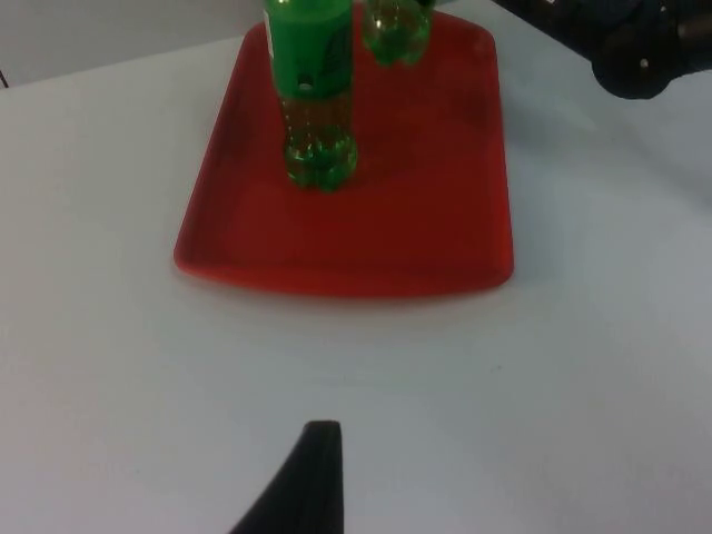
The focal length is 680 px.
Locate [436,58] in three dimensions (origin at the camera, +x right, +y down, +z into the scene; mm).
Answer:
(77, -224, 694)

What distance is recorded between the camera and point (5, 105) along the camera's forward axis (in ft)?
2.17

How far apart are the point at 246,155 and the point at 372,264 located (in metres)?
0.17

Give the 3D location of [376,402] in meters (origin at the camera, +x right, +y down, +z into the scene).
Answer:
(0.011, 0.080, 0.446)

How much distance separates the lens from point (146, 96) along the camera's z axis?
0.67 meters

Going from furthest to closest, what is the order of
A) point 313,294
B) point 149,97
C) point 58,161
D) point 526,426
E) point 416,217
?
1. point 149,97
2. point 58,161
3. point 416,217
4. point 313,294
5. point 526,426

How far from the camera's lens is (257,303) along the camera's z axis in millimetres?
499

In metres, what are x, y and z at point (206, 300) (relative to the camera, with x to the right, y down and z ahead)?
(-0.113, 0.016, 0.501)

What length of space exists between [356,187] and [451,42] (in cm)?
22.5

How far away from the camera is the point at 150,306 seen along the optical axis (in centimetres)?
49.9

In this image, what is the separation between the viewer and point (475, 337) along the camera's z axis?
478 mm

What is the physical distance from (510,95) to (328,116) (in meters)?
0.23

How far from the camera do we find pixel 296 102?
1.655ft

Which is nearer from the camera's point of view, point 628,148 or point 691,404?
point 691,404

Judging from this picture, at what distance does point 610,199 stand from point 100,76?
1.641 feet

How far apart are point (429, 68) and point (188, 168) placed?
261mm

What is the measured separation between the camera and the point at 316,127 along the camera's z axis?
1.729 ft

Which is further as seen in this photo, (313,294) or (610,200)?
(610,200)

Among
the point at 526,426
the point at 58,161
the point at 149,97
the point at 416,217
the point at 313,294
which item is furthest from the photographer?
the point at 149,97

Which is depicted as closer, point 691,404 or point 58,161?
point 691,404

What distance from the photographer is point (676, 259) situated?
0.52 m

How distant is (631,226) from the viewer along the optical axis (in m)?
0.55

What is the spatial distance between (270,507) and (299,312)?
0.41 m
